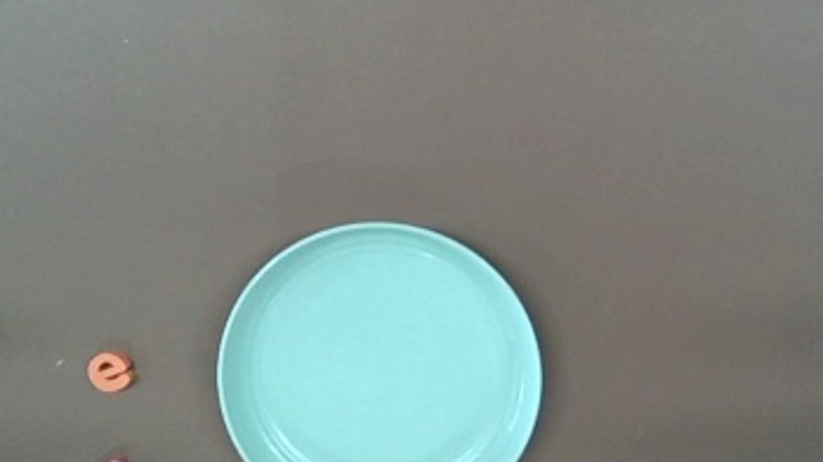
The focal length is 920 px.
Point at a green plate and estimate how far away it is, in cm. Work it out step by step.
Pixel: (383, 375)
Edge pixels: (218, 377), (541, 377)
Apparent span = 541 - 218 = 323 px
Physical span ≈ 19.8 cm
Depth = focal length × physical span / apparent span = 920 × 19.8 / 323 = 56.4 cm
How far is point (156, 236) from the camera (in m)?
0.567
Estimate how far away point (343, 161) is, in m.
0.557
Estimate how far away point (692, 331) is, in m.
0.577
